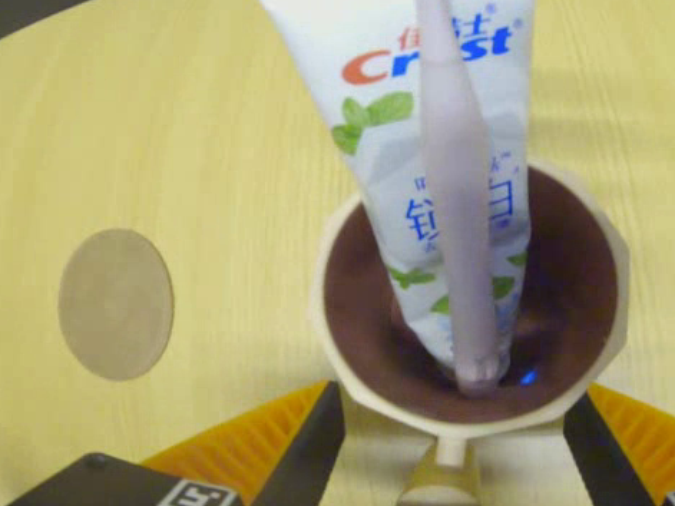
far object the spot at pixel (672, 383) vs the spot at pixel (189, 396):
spot at pixel (189, 396)
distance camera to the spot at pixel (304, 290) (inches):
8.6
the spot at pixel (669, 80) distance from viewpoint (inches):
7.6
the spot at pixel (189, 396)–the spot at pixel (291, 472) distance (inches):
5.2
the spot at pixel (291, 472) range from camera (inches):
4.1
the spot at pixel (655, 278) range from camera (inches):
6.9
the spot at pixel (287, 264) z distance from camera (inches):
8.8
